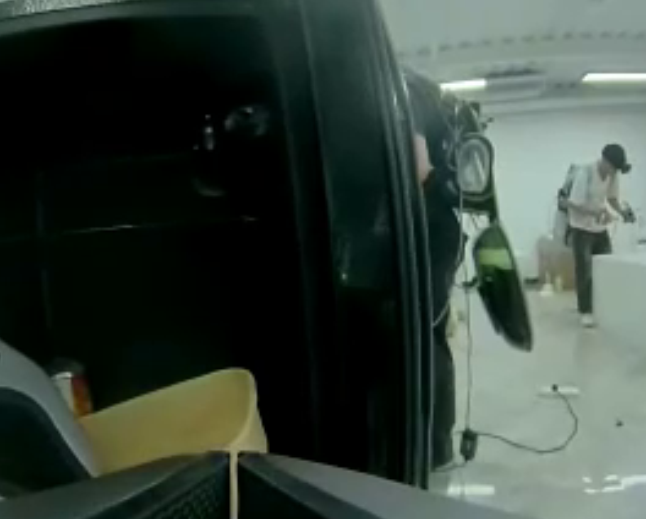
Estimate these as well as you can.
Question: For my depth test, please say which of point (260, 8) and point (502, 74) is the farther object.
Answer: Point (502, 74).

Question: Tell me the distance from the viewpoint to the fridge door at (360, 206).
Answer: 230mm.

Question: Judging from the image, how far is point (412, 339) from the fridge door at (360, 206)?
Answer: 85mm.

Question: How far does the camera sit from point (368, 116)?
Answer: 218mm.

